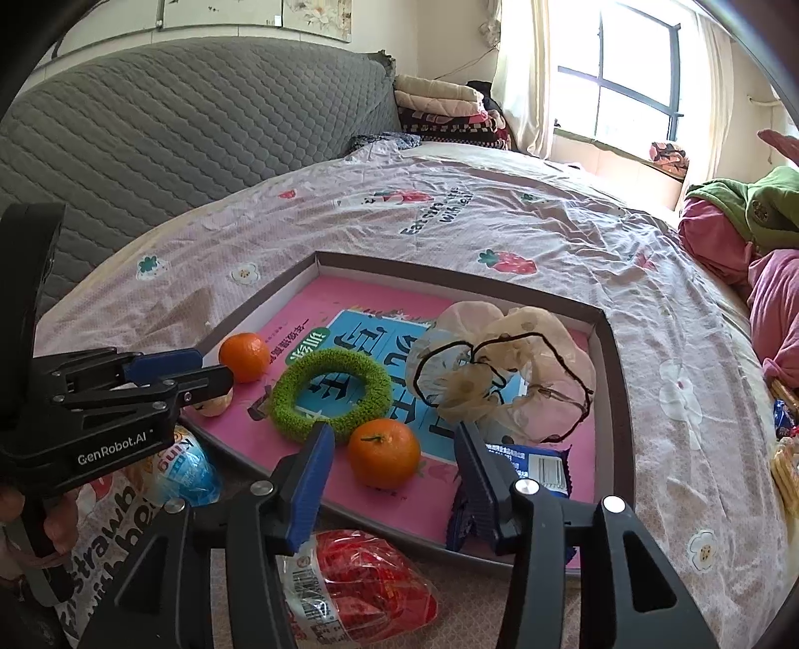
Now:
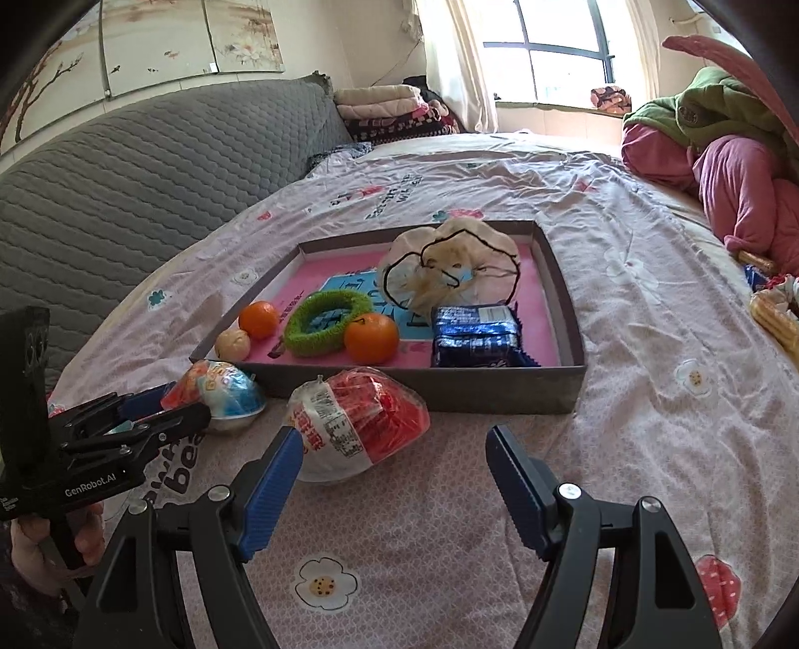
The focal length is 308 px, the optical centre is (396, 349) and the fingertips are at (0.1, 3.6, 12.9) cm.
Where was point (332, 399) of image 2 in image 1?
[323, 594]
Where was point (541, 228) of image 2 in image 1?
[606, 320]
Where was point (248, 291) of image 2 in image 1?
[244, 304]
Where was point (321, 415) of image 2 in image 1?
[308, 614]
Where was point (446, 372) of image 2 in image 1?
[471, 561]
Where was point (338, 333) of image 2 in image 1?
[341, 432]
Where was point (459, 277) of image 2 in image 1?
[508, 379]
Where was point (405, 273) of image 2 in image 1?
[445, 363]
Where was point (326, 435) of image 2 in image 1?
[312, 633]
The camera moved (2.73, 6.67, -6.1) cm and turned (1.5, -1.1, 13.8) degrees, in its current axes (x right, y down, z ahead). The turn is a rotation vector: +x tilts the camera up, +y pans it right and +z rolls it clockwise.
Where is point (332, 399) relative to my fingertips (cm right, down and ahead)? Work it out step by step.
Same point in image 1: (323, 594)
Lens distortion: too large to triangulate
Estimated depth ≈ 13.7 cm
Right of the camera ≈ -3.0 cm
Down from the camera ≈ 2.3 cm
From the fingertips = (right, down, depth) − fingertips = (-3.0, 2.3, 13.7) − (0.1, 3.6, 12.9) = (-3.1, -1.3, 0.8) cm
Between the fingers? maybe
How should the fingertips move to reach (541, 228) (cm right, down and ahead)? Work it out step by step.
Same point in image 1: (606, 320)
Lens distortion: too large to triangulate
Estimated depth ≈ 26.8 cm
Right of the camera ≈ 14.6 cm
Down from the camera ≈ -12.2 cm
From the fingertips = (right, down, depth) − fingertips = (14.6, -12.2, 26.8) − (0.1, 3.6, 12.9) = (14.5, -15.8, 13.9) cm
Between the fingers? no
